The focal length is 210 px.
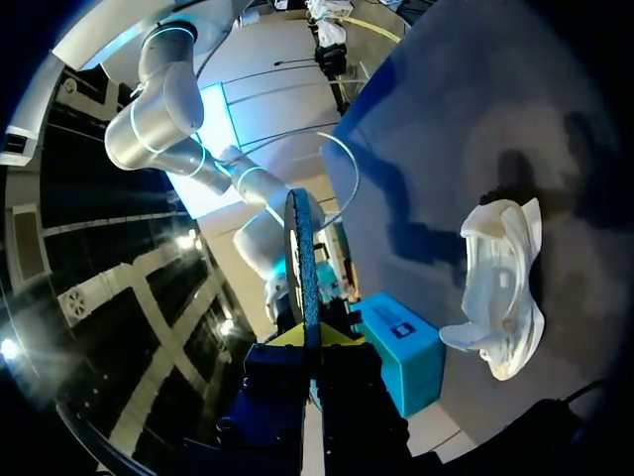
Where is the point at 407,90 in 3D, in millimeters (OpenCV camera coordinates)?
(175, -288, 291)

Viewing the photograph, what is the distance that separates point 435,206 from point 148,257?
4921 millimetres

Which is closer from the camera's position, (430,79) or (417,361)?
(430,79)

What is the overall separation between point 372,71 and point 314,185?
130.3 cm

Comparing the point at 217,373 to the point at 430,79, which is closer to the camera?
the point at 430,79

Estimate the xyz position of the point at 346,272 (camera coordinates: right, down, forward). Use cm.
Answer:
(31.1, 29.3, 207.1)

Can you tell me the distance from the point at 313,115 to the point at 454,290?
2150 millimetres

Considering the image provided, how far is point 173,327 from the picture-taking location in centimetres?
352.4

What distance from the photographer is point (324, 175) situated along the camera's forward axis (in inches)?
84.13

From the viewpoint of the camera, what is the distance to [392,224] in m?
0.55

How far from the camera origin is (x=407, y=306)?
23.13 inches

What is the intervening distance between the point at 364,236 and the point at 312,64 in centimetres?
217.4

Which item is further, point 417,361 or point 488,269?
point 417,361

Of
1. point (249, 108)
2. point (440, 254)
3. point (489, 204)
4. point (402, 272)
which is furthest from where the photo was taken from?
point (249, 108)

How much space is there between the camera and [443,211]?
0.34 meters

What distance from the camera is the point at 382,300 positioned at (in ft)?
2.29

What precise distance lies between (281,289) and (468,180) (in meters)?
0.35

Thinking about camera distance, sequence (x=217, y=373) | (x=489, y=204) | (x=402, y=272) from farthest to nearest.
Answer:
(x=217, y=373)
(x=402, y=272)
(x=489, y=204)

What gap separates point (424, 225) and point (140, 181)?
555.2 cm

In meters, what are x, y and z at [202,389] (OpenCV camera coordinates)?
(-2.585, 3.356, 3.421)

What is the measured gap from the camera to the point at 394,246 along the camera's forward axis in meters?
0.58

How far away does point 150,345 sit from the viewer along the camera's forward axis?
8.665 ft

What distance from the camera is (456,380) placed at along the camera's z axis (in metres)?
0.37
